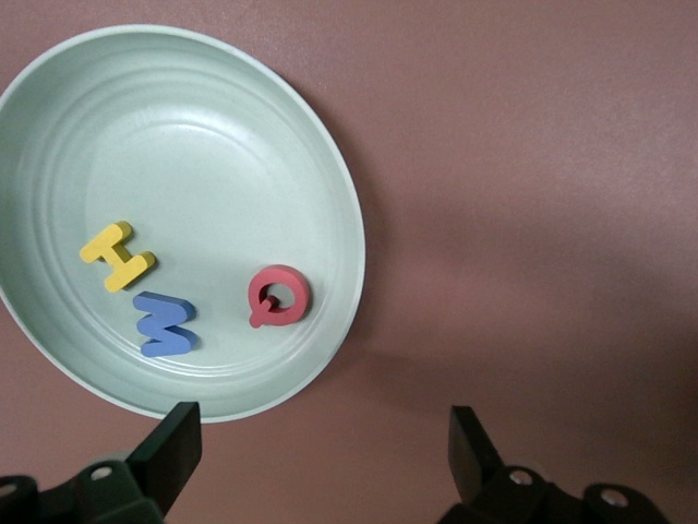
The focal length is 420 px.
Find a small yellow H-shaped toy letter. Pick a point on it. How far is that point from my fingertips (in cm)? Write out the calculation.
Where the fingertips would meet: at (325, 426), depth ≈ 16.4 cm
Small yellow H-shaped toy letter: at (105, 246), depth ≈ 22.6 cm
Ahead = object depth - fingertip depth = 22.6 - 16.4 = 6.2 cm
Right of the fingertips ≈ -12.3 cm
Down from the fingertips ≈ -7.3 cm
Straight-line distance = √(ahead² + right² + down²) = √(6.2² + (-12.3)² + (-7.3)²) = 15.6 cm
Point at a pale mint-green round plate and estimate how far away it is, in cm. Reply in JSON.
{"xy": [154, 128], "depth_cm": 21.5}
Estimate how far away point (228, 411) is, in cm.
23.3
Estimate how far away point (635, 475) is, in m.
0.255
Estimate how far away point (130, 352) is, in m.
0.250
